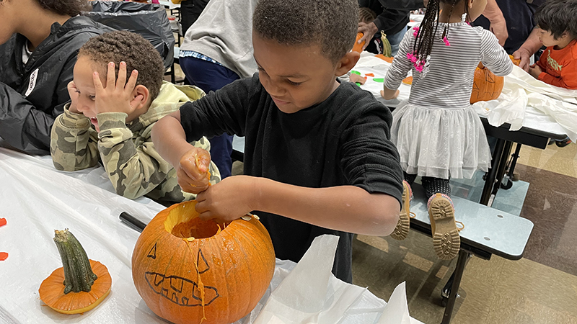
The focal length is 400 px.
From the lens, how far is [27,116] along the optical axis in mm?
1390

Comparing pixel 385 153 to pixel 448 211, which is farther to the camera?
pixel 448 211

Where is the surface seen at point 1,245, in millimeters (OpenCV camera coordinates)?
(-674, 196, 945)

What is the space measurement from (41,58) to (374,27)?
2.15m

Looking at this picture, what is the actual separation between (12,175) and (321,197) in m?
1.04

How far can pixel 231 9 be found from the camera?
190cm

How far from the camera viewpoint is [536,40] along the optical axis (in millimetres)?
2889

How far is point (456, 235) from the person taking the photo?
1.62 m

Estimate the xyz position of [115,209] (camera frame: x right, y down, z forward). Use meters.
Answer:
(-0.48, 0.13, 1.11)

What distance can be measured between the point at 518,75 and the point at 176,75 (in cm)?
392

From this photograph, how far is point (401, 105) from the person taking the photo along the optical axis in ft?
6.70

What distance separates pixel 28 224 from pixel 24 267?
0.57ft

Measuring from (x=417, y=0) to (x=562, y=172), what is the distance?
185 cm

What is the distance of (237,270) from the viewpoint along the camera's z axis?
2.37ft

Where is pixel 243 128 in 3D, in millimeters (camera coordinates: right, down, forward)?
(-122, -91, 1089)

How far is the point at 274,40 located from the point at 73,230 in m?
0.71

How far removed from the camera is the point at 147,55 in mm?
1229

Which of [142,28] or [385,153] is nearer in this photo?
[385,153]

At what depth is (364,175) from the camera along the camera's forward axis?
0.73m

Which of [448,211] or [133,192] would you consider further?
[448,211]

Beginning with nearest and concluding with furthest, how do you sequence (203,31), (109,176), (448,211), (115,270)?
(115,270)
(109,176)
(448,211)
(203,31)

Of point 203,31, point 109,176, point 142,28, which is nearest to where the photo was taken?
point 109,176

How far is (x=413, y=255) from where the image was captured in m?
2.31
